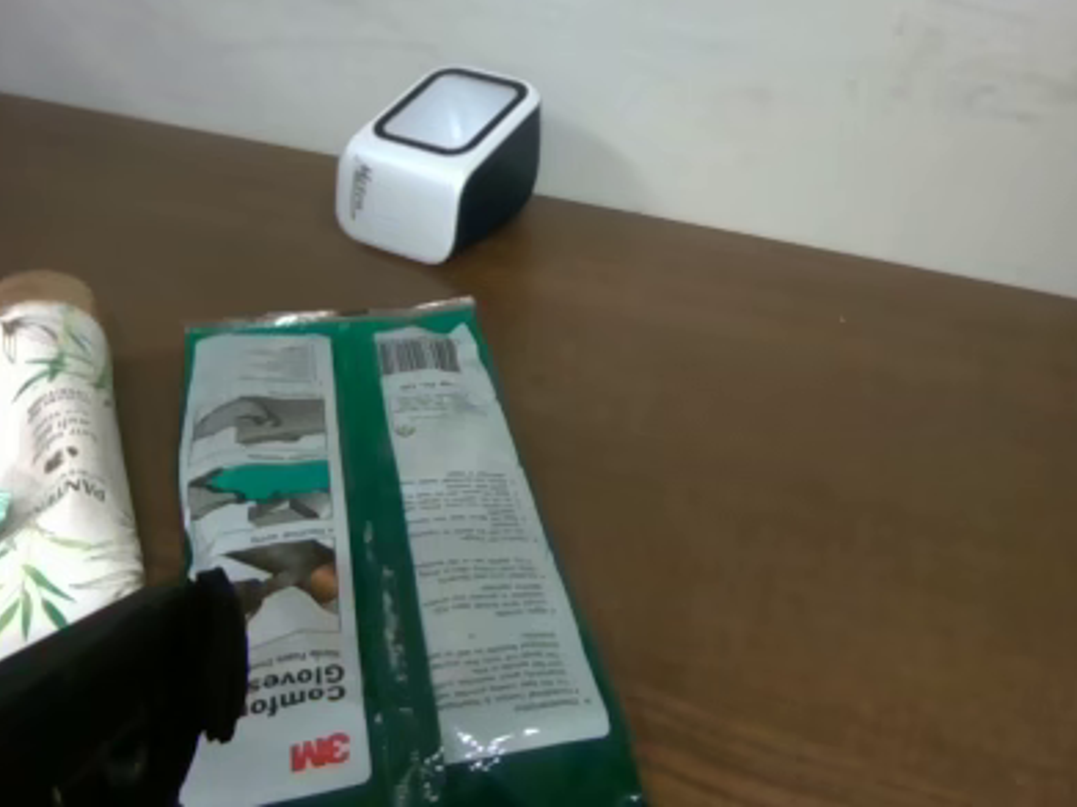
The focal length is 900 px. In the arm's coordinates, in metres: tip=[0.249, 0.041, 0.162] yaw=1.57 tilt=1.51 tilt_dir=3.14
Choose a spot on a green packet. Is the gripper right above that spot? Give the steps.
Green packet: pixel (428, 684)
Going straight down, the gripper lands: below the picture
Error right in the picture: about -0.056 m
Error up in the picture: about 0.117 m
Picture right, in the arm's axes = (cos(yaw), sin(yaw)) = (cos(1.57), sin(1.57)) = (0.001, 1.000)
Picture up, in the arm's axes = (-sin(yaw), cos(yaw)) = (-1.000, 0.001)
Move = error right * picture right + error up * picture up = -0.056 * (0.001, 1.000) + 0.117 * (-1.000, 0.001) = (-0.117, -0.056) m
Target = tip + move = (0.249, 0.041) + (-0.117, -0.056) = (0.132, -0.015) m
Distance to move = sqrt((-0.117)^2 + (-0.056)^2) = 0.130 m
Lined up (within 0.02 m)? 0.130 >= 0.02, so no
